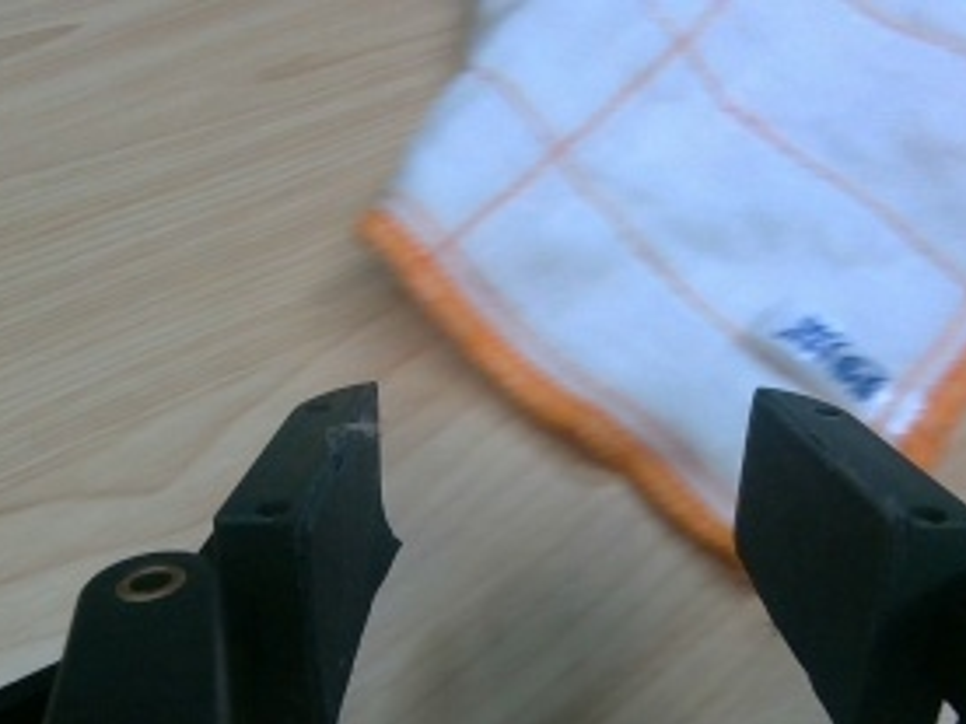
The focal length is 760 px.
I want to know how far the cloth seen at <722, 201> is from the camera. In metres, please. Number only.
0.163
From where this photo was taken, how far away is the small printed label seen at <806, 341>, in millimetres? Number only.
154
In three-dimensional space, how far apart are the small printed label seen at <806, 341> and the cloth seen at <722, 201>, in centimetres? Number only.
3.6
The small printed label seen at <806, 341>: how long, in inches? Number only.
1.1
